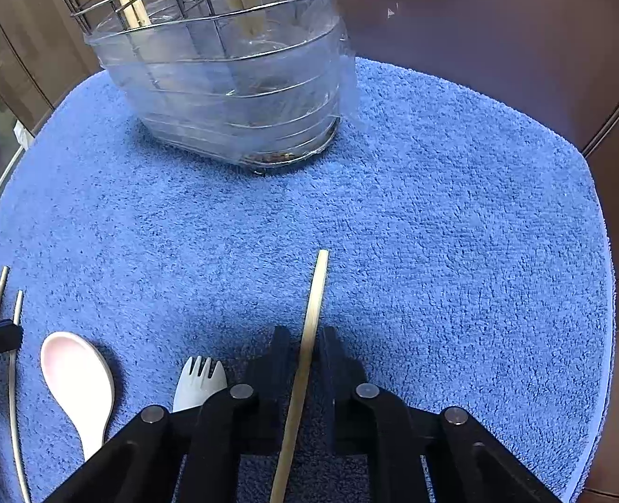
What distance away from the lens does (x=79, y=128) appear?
191 millimetres

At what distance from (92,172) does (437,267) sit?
0.237m

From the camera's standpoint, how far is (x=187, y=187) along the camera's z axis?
6.00 inches

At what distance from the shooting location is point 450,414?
66 millimetres

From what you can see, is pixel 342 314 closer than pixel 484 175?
Yes

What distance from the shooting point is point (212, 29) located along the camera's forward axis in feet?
0.235

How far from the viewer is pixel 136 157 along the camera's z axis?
6.55 inches

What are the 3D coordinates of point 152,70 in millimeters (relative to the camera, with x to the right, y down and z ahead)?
(-70, -83, 98)

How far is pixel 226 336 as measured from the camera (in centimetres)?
12.1

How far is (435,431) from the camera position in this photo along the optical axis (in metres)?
0.064

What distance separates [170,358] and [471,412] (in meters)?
0.143

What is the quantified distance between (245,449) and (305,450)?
0.051 m

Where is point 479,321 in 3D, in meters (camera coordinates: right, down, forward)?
(0.082, 0.033, 0.118)

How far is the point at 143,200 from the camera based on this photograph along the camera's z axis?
0.152m

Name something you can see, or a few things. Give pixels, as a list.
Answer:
- clear holder (227,97)

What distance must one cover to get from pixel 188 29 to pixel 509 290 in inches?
7.20

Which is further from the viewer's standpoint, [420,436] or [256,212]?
[256,212]

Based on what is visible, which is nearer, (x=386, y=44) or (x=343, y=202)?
(x=343, y=202)
